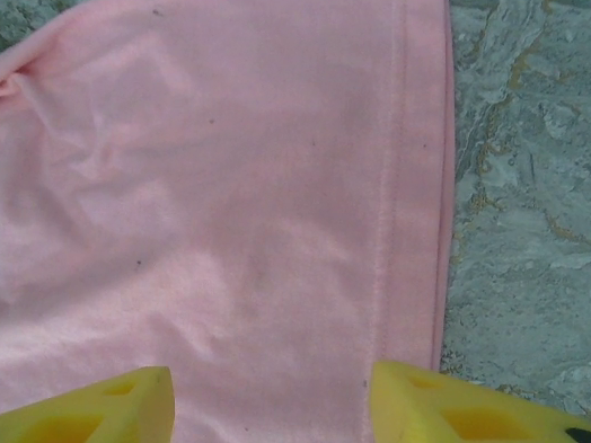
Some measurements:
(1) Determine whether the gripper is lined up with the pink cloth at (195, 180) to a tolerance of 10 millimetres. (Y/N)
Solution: N
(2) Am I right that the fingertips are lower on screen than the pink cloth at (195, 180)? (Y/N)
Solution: Y.
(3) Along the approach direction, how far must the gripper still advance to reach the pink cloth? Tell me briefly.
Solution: It's 133 millimetres.
